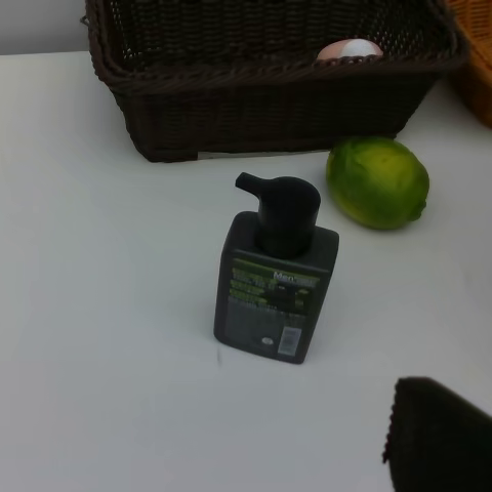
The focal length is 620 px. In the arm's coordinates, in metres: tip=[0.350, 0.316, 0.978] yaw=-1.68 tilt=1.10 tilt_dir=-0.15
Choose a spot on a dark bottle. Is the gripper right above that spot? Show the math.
Dark bottle: pixel (279, 258)
Going straight down, the gripper lands: below the image
Gap right in the image ≈ 0.071 m
Gap up in the image ≈ 0.163 m
Image right, in the arm's axes = (cos(yaw), sin(yaw)) = (cos(-1.68), sin(-1.68)) = (-0.109, -0.994)
Image up, in the arm's axes = (-sin(yaw), cos(yaw)) = (0.994, -0.109)
Move = gap right × image right + gap up × image up = 0.071 × (-0.109, -0.994) + 0.163 × (0.994, -0.109) = (0.154, -0.088) m
Goal = tip + move = (0.350, 0.316) + (0.154, -0.088) = (0.504, 0.228) m
Distance to move = √(0.154² + (-0.088)²) = 0.177 m
Lined up (within 0.02 m)? 0.177 ≥ 0.02, so no
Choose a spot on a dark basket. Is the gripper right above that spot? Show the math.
Dark basket: pixel (206, 76)
Going straight down, the gripper lands: below the image
Gap right in the image ≈ 0.037 m
Gap up in the image ≈ 0.335 m
Image right, in the arm's axes = (cos(yaw), sin(yaw)) = (cos(-1.68), sin(-1.68)) = (-0.109, -0.994)
Image up, in the arm's axes = (-sin(yaw), cos(yaw)) = (0.994, -0.109)
Move = gap right × image right + gap up × image up = 0.037 × (-0.109, -0.994) + 0.335 × (0.994, -0.109) = (0.329, -0.073) m
Goal = tip + move = (0.350, 0.316) + (0.329, -0.073) = (0.679, 0.243) m
Distance to move = √(0.329² + (-0.073)²) = 0.337 m
Lined up (within 0.02 m)? 0.337 ≥ 0.02, so no
